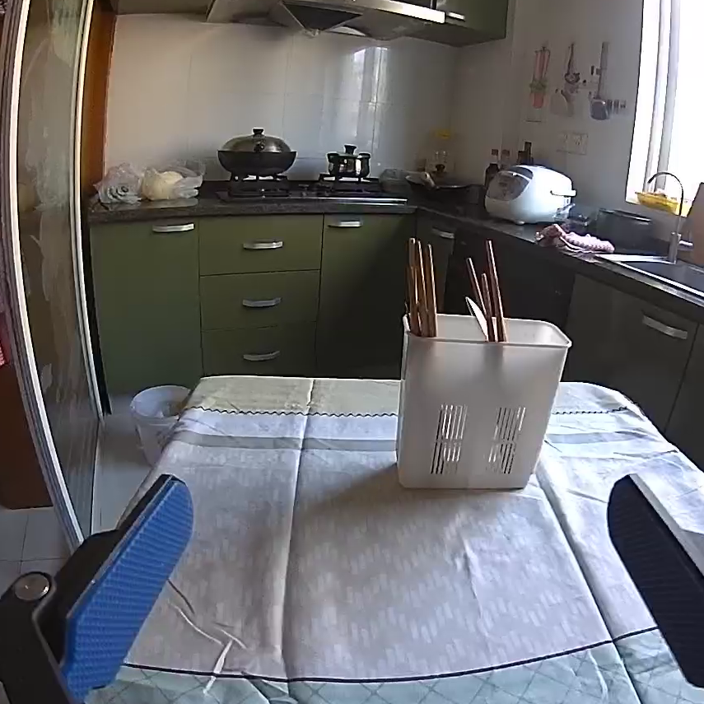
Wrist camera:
Question: how wide is the small bin at [477, 401], more than 270 mm? Answer in JSON.
Answer: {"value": false}

Question: What's the range from the camera to the white bucket at [157, 409]? In mm, please. A rough figure will do. Answer in JSON.
Answer: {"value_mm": 1567}

Question: How far is the white bucket at [157, 409] located from the small bin at [477, 401]? In mm, please. A rough figure will do. Answer in JSON.
Answer: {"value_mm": 1449}

